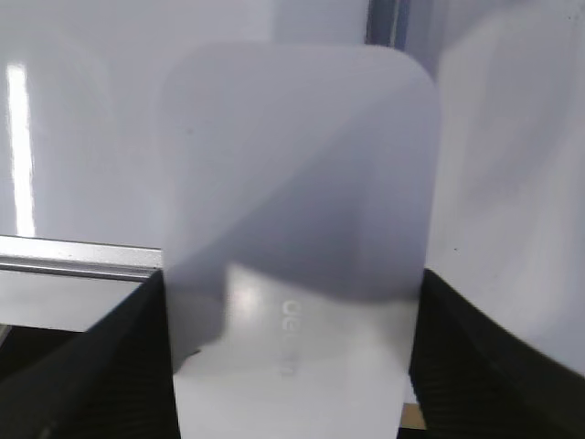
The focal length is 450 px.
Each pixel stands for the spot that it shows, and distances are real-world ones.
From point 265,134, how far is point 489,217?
17.2 centimetres

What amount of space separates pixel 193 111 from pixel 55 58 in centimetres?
15.9

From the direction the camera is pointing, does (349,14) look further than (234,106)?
Yes

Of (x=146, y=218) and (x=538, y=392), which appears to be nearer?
(x=538, y=392)

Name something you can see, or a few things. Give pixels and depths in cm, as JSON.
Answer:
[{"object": "eraser", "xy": [297, 247], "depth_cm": 10.3}]

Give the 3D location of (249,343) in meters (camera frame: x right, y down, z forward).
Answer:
(-0.011, 0.035, 0.111)

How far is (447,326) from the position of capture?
0.091 m

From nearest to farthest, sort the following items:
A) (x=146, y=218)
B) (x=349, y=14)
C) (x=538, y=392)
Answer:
(x=538, y=392) → (x=349, y=14) → (x=146, y=218)

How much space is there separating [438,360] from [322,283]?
3.0cm

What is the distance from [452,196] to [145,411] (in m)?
0.179

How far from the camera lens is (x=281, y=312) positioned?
108 millimetres

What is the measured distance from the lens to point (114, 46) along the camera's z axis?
0.695 ft

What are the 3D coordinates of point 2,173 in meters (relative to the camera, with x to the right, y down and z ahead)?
(-0.150, -0.015, 0.231)

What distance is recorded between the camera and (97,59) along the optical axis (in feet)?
0.701

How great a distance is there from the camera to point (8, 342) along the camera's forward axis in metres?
0.258

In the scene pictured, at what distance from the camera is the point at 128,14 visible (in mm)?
208

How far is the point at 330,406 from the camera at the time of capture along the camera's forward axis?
4.64 inches

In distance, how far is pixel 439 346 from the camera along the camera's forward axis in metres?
0.095
